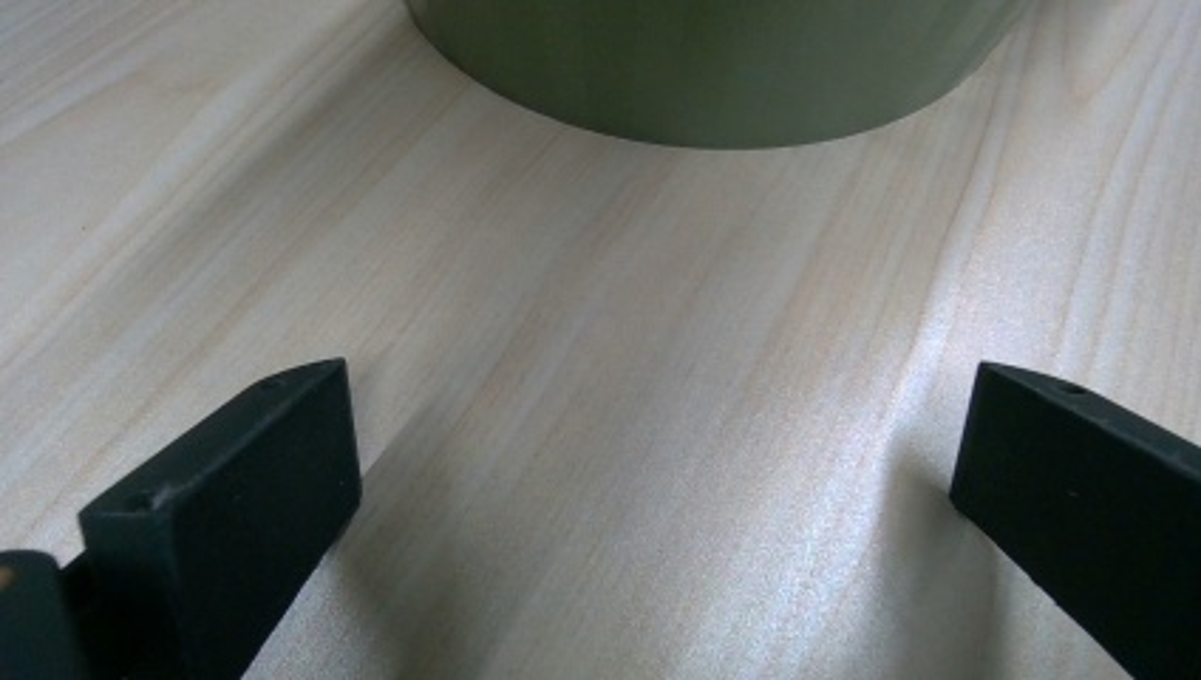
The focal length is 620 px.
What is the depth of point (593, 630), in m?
0.088
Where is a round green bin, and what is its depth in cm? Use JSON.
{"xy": [718, 75], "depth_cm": 10.9}
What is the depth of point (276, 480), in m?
0.069
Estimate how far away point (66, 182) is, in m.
0.125
